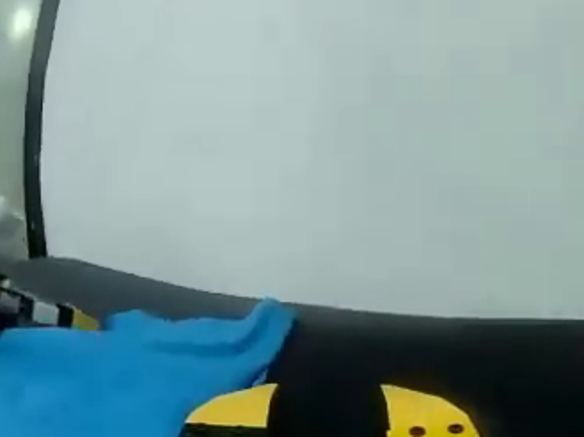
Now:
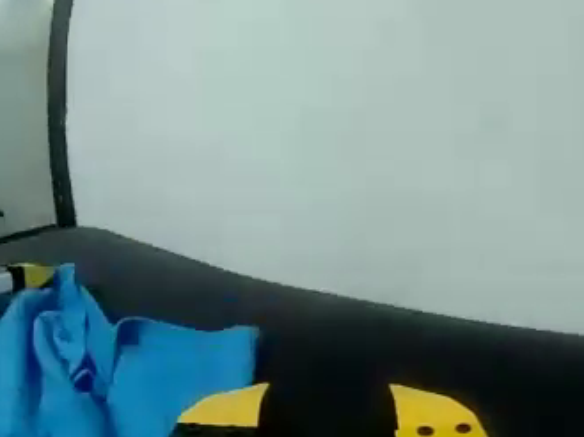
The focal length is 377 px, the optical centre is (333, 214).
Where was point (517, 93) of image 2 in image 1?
[388, 147]
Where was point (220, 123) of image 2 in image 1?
[180, 171]
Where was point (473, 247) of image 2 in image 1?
[361, 257]
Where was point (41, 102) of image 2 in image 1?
[19, 142]
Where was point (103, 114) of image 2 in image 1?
[79, 158]
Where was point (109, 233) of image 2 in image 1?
[78, 262]
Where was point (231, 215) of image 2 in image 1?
[188, 243]
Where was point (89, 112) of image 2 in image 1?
[65, 156]
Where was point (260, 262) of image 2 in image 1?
[209, 279]
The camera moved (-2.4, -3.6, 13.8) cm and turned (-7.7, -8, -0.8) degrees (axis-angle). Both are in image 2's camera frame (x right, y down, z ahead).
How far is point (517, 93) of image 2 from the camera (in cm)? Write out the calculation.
Same point in image 1: (388, 147)
Lens distortion: too large to triangulate
Depth by eye ~ 26.3 cm
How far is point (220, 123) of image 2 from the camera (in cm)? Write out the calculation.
Same point in image 1: (180, 171)
Lens distortion: too large to triangulate
Depth by eye ~ 44.5 cm
